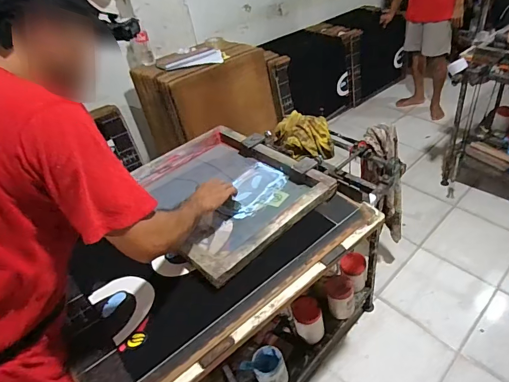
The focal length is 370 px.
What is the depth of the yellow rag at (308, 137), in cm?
136.5
